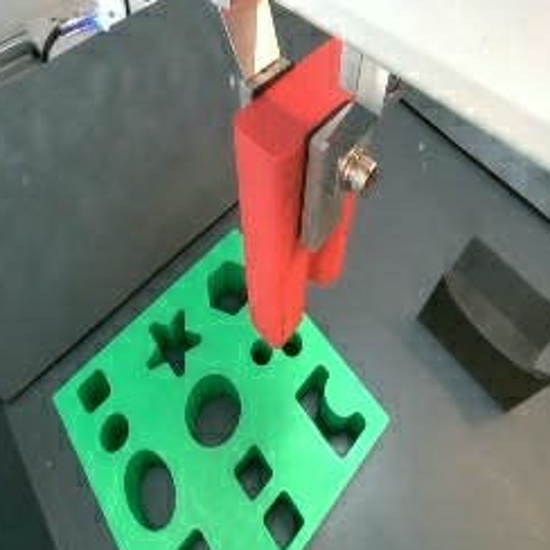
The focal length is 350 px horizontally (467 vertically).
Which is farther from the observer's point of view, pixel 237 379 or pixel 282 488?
pixel 237 379

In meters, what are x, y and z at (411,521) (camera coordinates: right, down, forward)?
(0.134, 0.182, 0.347)

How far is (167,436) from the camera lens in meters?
0.33

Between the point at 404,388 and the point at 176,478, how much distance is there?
253 millimetres

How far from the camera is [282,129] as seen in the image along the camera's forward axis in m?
0.12

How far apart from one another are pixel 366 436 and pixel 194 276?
21.8cm

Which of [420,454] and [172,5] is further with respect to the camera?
[172,5]

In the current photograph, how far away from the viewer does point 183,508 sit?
302 mm

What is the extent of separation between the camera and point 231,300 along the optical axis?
0.44 meters

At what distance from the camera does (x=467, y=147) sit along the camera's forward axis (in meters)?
0.56

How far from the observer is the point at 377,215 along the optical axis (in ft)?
1.65

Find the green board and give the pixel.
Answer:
(122, 445)

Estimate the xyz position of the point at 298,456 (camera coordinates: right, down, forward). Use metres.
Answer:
(0.021, 0.124, 0.322)

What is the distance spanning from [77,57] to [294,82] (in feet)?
1.14

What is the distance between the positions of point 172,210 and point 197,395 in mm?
184

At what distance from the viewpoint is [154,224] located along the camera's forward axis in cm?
43.7

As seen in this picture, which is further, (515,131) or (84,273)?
(84,273)

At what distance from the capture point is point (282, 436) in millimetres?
328
